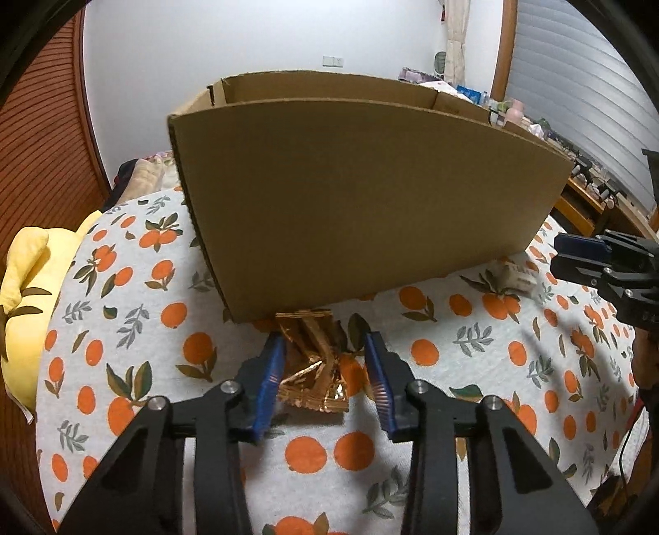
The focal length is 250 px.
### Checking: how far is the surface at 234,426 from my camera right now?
0.06 m.

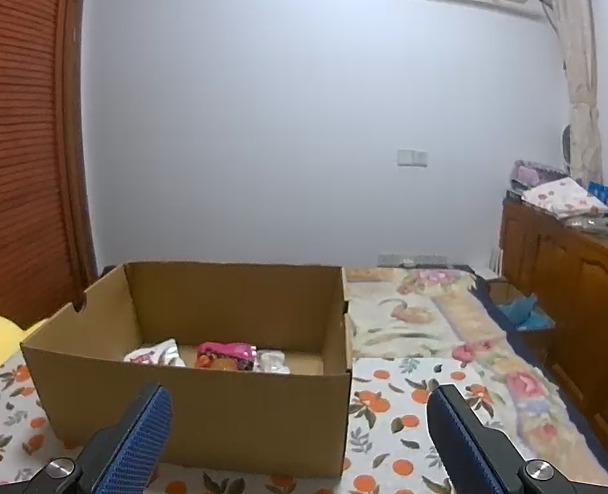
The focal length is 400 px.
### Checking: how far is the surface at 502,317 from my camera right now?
1.20 m.

